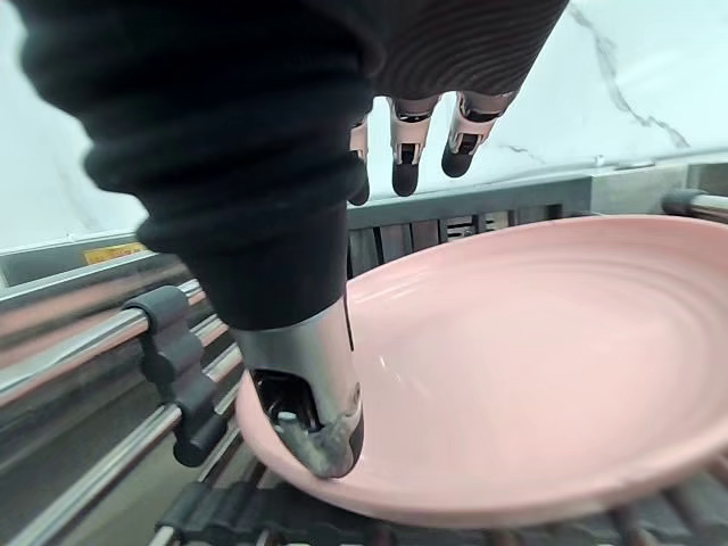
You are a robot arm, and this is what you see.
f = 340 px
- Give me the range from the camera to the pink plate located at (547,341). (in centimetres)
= 14.9
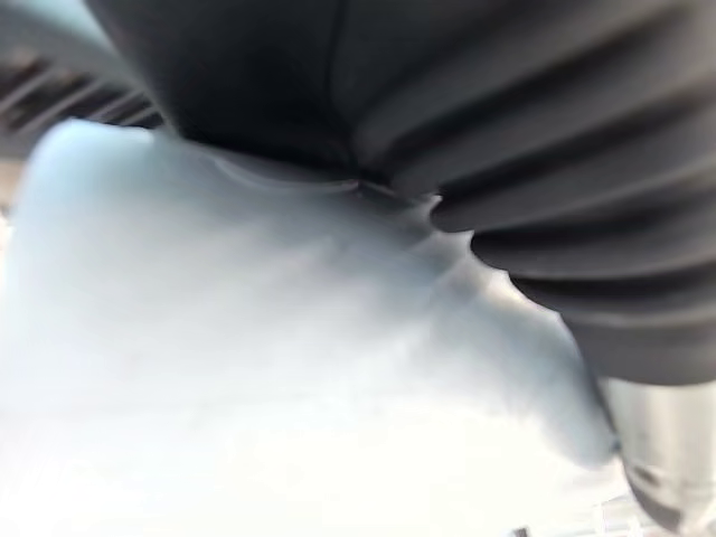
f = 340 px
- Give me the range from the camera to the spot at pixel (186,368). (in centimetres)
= 8.8
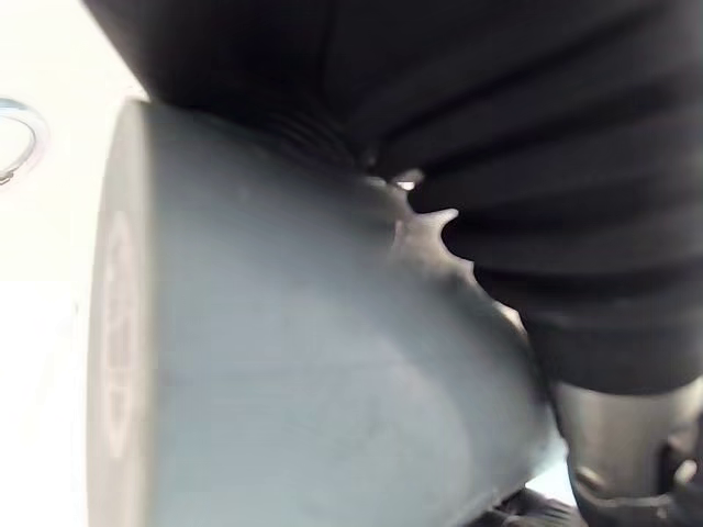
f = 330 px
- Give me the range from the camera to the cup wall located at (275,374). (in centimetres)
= 5.8
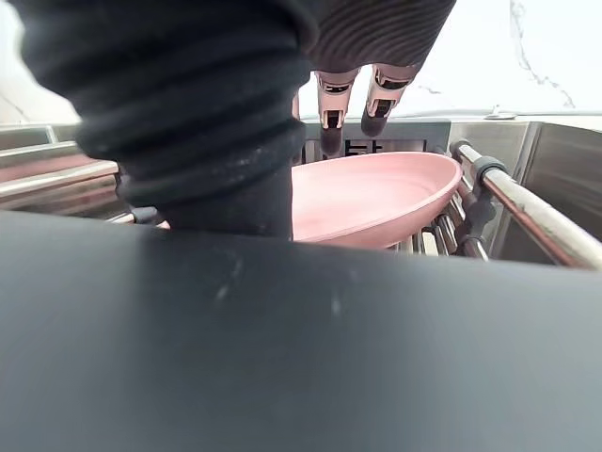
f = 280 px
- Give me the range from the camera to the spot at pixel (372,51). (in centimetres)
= 6.2
